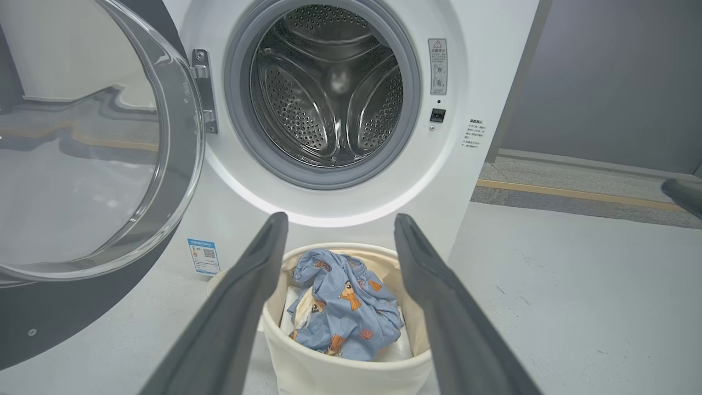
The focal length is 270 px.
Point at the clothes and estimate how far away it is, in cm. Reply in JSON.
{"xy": [345, 306], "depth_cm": 44.1}
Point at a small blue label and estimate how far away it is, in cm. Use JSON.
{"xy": [203, 255], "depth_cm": 66.9}
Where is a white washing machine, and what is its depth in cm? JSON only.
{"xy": [466, 180], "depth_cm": 49.8}
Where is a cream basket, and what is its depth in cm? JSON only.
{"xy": [340, 378], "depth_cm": 37.7}
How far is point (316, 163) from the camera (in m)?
0.582
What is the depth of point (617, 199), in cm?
116.3
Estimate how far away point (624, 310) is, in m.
0.755
